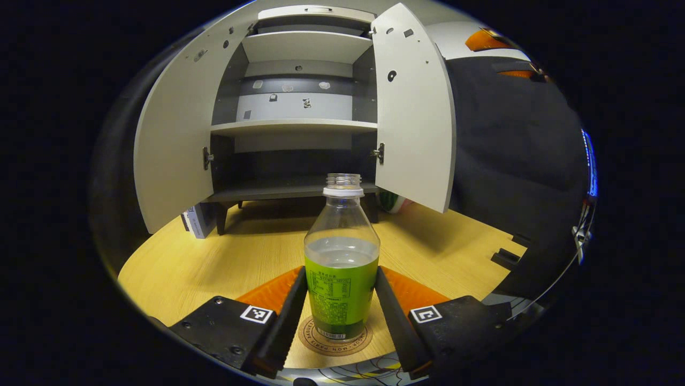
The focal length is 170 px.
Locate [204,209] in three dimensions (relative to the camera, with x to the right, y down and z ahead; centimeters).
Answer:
(-38.4, 4.4, 36.5)

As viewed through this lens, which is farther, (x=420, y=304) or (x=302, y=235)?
(x=302, y=235)

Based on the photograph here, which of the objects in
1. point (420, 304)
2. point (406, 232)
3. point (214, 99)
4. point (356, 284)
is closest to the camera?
point (420, 304)

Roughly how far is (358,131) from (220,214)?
49.3 cm

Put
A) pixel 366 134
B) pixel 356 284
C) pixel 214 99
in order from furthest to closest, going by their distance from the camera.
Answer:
pixel 366 134 → pixel 214 99 → pixel 356 284

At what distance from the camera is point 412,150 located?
322mm

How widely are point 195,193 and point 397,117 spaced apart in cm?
48.1

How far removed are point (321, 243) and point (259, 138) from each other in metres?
0.604

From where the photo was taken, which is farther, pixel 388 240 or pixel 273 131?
pixel 273 131

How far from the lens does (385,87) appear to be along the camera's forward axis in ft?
1.192

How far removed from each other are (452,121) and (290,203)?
622 millimetres

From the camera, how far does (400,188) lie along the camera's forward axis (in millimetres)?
375

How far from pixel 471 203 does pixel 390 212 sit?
0.574 m

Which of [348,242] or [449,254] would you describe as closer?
[348,242]

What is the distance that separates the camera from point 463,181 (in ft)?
2.617

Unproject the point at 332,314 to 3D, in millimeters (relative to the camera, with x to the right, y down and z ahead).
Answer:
(-8, 112, 110)

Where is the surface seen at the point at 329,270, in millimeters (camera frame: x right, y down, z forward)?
(-8, 56, 102)

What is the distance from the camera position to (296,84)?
1.826 ft

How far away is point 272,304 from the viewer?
77mm

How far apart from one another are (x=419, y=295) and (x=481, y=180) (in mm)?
933

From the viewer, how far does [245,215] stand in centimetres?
52.5

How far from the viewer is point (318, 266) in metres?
0.105

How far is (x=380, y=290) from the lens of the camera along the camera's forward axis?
11.3cm
